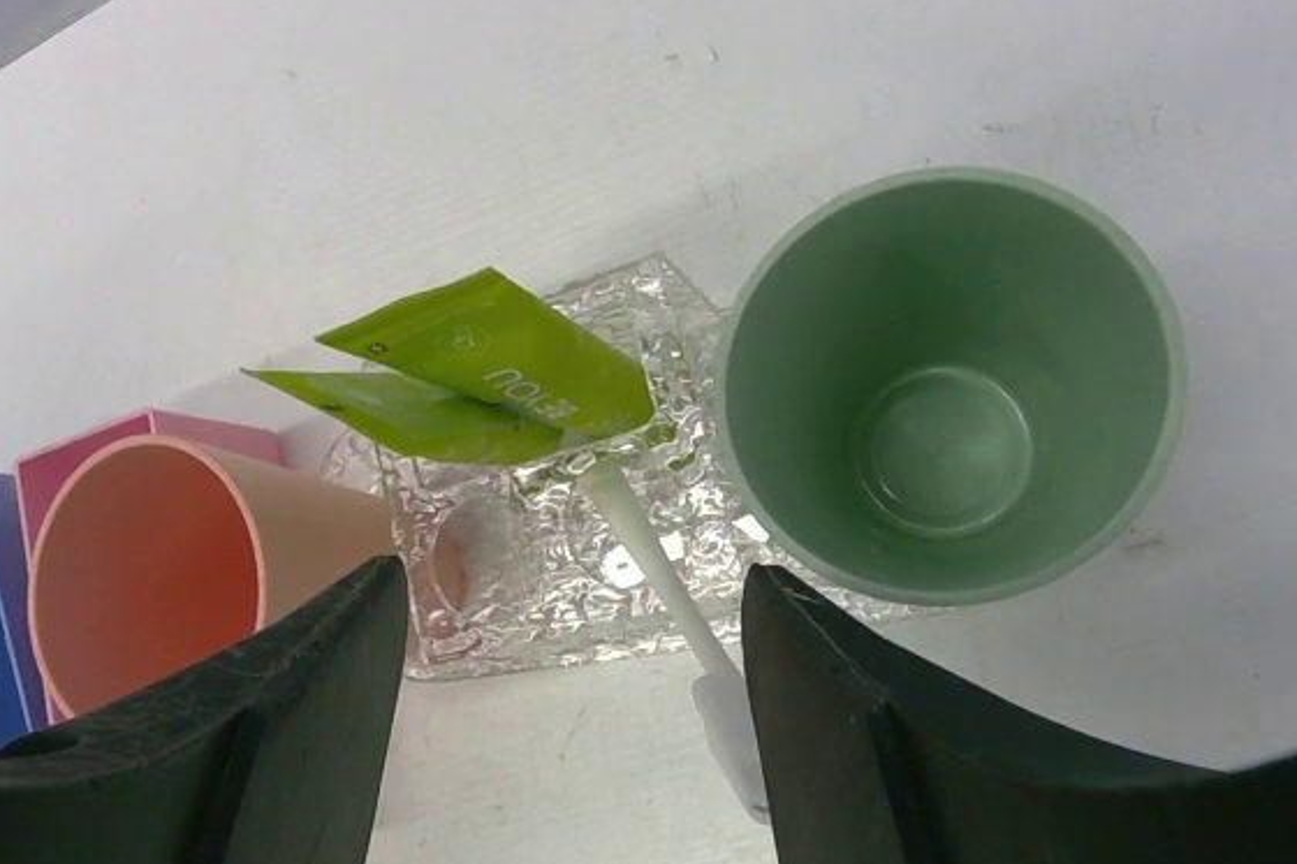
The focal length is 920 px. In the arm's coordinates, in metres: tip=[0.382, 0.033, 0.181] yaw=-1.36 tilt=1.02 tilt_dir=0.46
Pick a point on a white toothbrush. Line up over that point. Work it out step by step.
White toothbrush: pixel (656, 566)
Spot straight below the gripper: (771, 577)
Error right in the image ~ -0.040 m
Error up in the image ~ 0.003 m
Image right, in the arm's axes = (cos(yaw), sin(yaw)) = (cos(-1.36), sin(-1.36)) = (0.209, -0.978)
Image up, in the arm's axes = (-sin(yaw), cos(yaw)) = (0.978, 0.209)
Move = error right * image right + error up * image up = -0.040 * (0.209, -0.978) + 0.003 * (0.978, 0.209) = (-0.005, 0.040) m
New position = tip + move = (0.382, 0.033) + (-0.005, 0.040) = (0.377, 0.073) m
Length of the move = sqrt((-0.005)**2 + 0.040**2) = 0.040 m
Lined up already (within 0.02 m)? 0.040 >= 0.02, so no
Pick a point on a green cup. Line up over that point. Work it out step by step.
Green cup: pixel (939, 394)
Spot straight below the gripper: (771, 577)
Error right in the image ~ 0.057 m
Error up in the image ~ 0.059 m
Image right, in the arm's axes = (cos(yaw), sin(yaw)) = (cos(-1.36), sin(-1.36)) = (0.209, -0.978)
Image up, in the arm's axes = (-sin(yaw), cos(yaw)) = (0.978, 0.209)
Move = error right * image right + error up * image up = 0.057 * (0.209, -0.978) + 0.059 * (0.978, 0.209) = (0.070, -0.043) m
New position = tip + move = (0.382, 0.033) + (0.070, -0.043) = (0.452, -0.010) m
Length of the move = sqrt(0.070**2 + (-0.043)**2) = 0.082 m
Lined up already (within 0.02 m)? 0.082 >= 0.02, so no
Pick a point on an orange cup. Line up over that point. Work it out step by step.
Orange cup: pixel (142, 589)
Spot straight below the gripper: (771, 577)
Error right in the image ~ -0.181 m
Error up in the image ~ -0.005 m
Image right, in the arm's axes = (cos(yaw), sin(yaw)) = (cos(-1.36), sin(-1.36)) = (0.209, -0.978)
Image up, in the arm's axes = (-sin(yaw), cos(yaw)) = (0.978, 0.209)
Move = error right * image right + error up * image up = -0.181 * (0.209, -0.978) + (-0.005) * (0.978, 0.209) = (-0.043, 0.176) m
New position = tip + move = (0.382, 0.033) + (-0.043, 0.176) = (0.339, 0.209) m
Length of the move = sqrt((-0.043)**2 + 0.176**2) = 0.181 m
Lined up already (within 0.02 m)? 0.181 >= 0.02, so no
